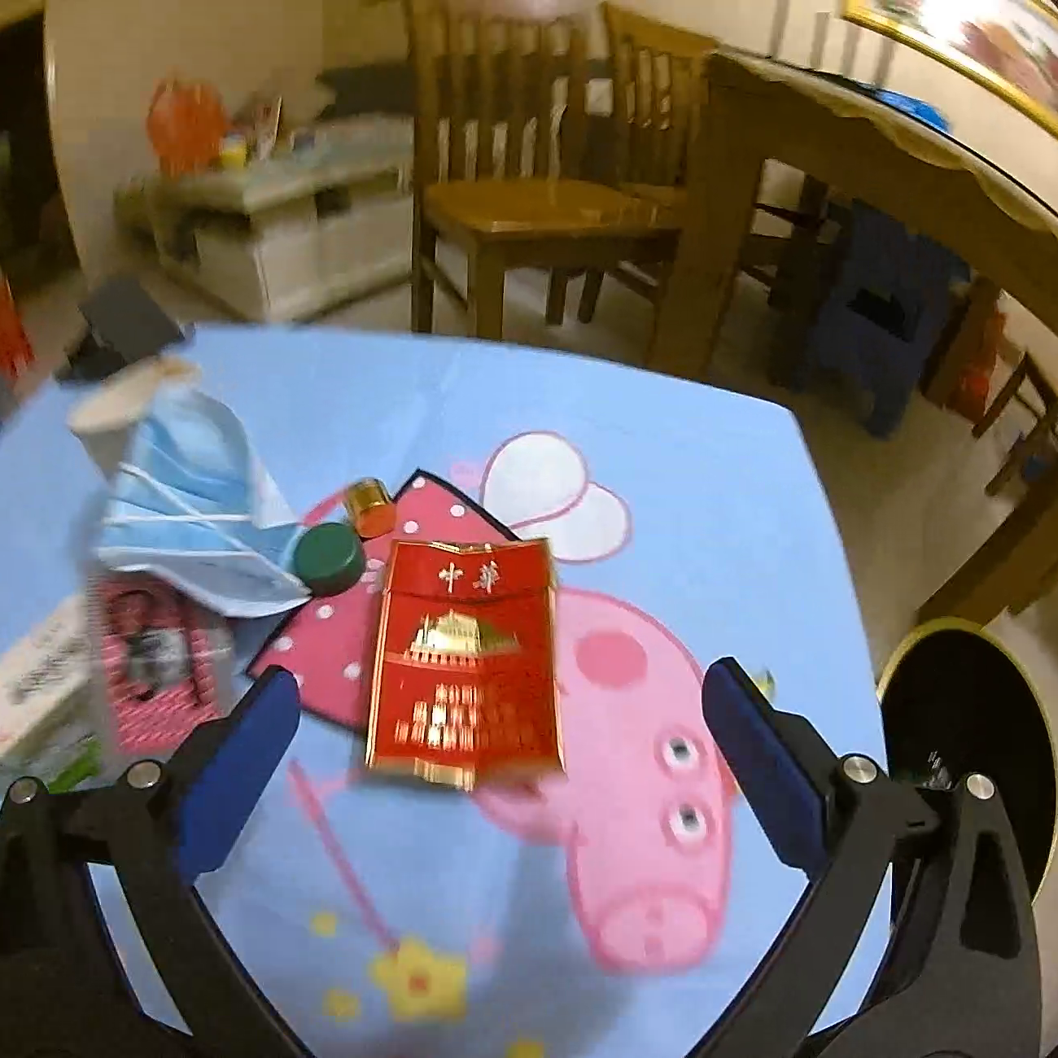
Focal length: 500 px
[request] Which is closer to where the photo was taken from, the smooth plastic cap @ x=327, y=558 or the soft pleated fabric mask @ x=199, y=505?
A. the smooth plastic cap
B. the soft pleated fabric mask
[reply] B.
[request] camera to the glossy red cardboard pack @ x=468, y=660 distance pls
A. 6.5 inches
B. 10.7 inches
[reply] A.
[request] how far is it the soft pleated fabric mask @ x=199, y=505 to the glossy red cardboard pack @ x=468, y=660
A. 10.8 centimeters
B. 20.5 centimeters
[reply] A.
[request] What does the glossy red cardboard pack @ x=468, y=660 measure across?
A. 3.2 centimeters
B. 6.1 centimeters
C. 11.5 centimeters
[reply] B.
